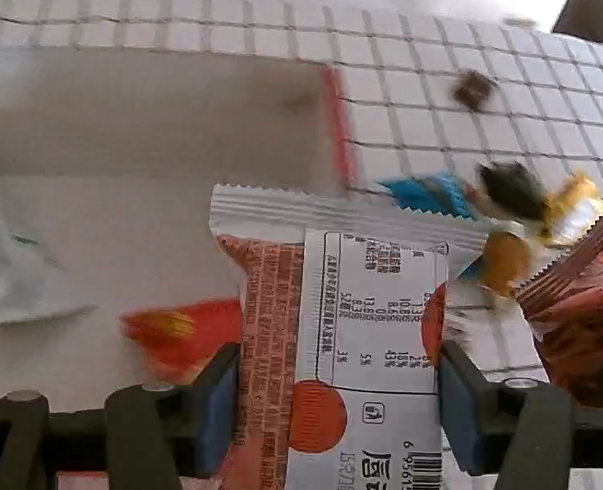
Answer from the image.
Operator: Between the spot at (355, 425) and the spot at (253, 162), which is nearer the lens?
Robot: The spot at (355, 425).
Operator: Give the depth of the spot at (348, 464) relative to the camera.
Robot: 0.121 m.
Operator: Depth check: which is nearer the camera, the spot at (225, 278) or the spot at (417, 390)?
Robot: The spot at (417, 390).
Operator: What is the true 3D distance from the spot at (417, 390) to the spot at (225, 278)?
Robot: 0.247 m.
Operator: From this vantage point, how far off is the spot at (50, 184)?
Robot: 0.377 m.
